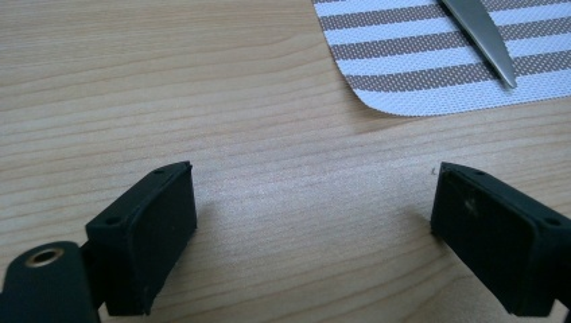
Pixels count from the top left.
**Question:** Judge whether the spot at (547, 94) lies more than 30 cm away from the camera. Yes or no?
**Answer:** no

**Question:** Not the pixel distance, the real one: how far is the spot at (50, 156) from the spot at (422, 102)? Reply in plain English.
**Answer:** The segment joining the spot at (50, 156) and the spot at (422, 102) has a length of 15.4 cm.

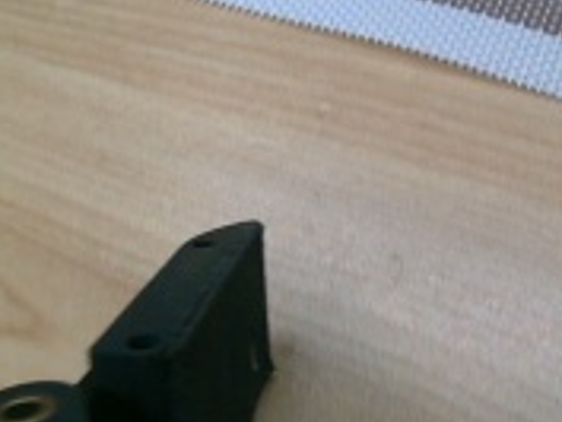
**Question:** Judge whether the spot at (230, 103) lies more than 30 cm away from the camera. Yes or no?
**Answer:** no

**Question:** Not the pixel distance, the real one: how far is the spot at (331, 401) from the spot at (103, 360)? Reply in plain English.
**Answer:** The segment joining the spot at (331, 401) and the spot at (103, 360) has a length of 4.6 cm.

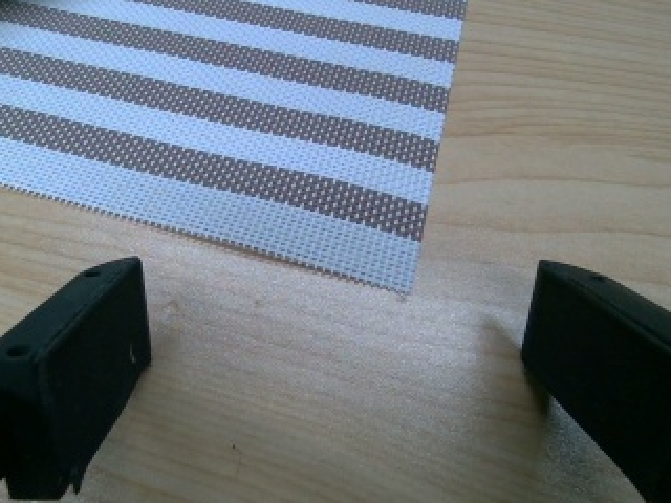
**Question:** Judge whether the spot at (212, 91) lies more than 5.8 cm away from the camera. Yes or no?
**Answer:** yes

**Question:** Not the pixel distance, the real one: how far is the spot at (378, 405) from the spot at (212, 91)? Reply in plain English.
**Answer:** The segment joining the spot at (378, 405) and the spot at (212, 91) has a length of 10.1 cm.

